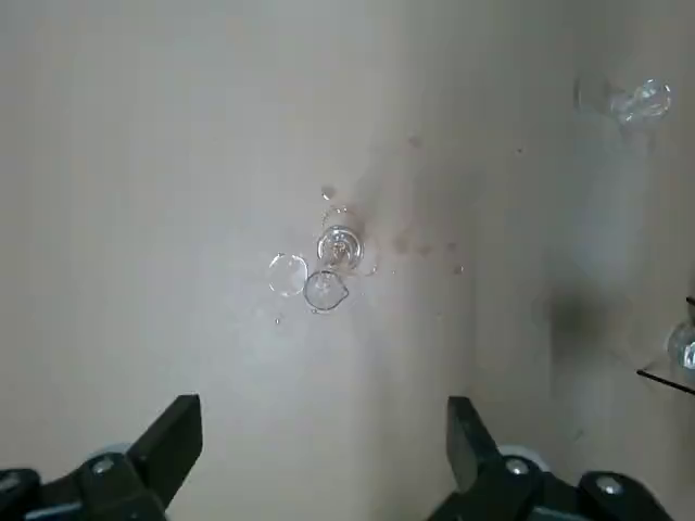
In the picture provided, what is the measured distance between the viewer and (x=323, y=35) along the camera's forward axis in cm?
50.3

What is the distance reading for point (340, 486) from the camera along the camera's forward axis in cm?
60.8

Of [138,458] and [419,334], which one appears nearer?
[138,458]

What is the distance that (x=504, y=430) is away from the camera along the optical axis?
23.06 inches

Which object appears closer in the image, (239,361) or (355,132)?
(355,132)

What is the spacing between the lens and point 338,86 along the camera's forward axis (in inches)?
20.20

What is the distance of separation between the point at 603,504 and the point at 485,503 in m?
0.025

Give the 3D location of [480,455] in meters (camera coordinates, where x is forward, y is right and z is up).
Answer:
(0.106, 0.033, -0.048)

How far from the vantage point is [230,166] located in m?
0.533

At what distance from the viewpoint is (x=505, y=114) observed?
51.5cm

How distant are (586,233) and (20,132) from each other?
73.4cm

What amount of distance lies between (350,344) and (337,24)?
40.2 centimetres

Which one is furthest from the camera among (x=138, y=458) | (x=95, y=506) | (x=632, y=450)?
(x=632, y=450)

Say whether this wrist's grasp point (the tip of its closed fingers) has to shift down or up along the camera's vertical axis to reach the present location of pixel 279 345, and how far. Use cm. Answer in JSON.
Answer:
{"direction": "down", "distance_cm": 5.7}

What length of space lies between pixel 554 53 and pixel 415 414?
0.494m

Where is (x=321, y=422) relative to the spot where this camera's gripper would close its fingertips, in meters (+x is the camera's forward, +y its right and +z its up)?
(0.435, -0.030, -0.169)

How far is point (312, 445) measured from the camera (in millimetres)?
598

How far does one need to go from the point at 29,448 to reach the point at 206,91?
56.9cm

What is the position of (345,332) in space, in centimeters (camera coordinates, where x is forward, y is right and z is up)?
(56.7, -0.5, -8.9)

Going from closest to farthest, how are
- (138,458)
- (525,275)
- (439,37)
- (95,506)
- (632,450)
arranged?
1. (95,506)
2. (138,458)
3. (439,37)
4. (525,275)
5. (632,450)

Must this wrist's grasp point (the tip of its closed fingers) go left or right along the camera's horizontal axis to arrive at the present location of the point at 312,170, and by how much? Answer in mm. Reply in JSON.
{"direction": "left", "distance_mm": 39}

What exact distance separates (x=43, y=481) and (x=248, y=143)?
57.8 cm

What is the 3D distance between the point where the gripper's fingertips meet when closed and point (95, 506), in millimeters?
86

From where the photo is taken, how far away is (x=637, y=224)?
1.751 ft

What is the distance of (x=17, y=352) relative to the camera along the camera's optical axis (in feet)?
1.911

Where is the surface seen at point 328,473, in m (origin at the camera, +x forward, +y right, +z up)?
(0.604, -0.030, -0.299)

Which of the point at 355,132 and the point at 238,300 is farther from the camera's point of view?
the point at 238,300
